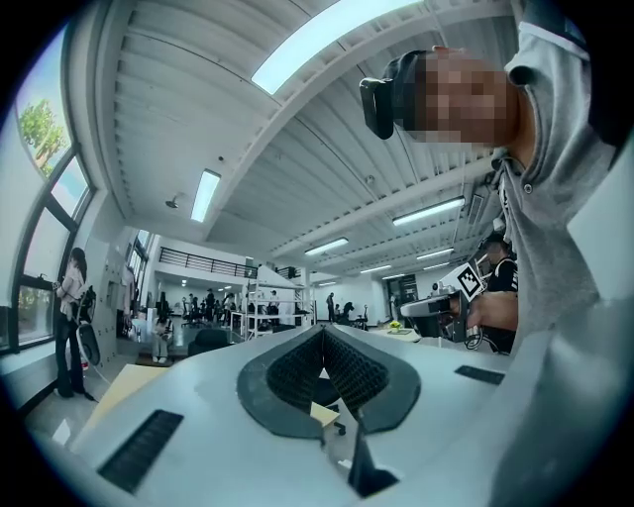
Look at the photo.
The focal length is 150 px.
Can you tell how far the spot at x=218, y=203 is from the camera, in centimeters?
192.3 cm

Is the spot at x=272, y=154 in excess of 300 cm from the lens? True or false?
false

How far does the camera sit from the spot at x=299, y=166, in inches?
68.3 in

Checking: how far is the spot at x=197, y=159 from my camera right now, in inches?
53.5 in

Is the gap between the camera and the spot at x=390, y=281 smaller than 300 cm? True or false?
false

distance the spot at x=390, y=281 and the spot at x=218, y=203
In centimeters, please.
579.9 cm

